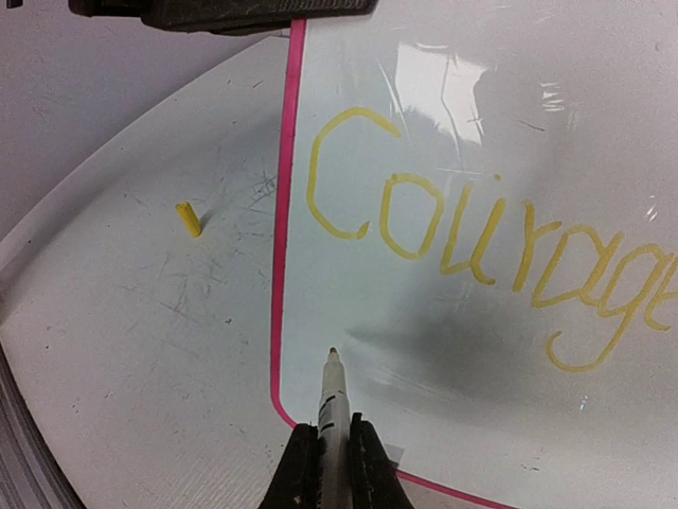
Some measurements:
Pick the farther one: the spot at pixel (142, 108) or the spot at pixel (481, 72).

The spot at pixel (142, 108).

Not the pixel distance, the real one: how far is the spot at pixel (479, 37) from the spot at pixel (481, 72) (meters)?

0.012 m.

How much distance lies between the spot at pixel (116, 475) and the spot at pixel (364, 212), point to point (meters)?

0.270 m.

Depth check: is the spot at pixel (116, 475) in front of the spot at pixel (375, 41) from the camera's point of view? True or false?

False.

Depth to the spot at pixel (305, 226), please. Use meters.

0.145 m.

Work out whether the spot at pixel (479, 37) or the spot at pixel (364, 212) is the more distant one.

The spot at pixel (364, 212).

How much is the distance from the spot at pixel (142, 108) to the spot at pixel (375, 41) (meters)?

0.608 m.

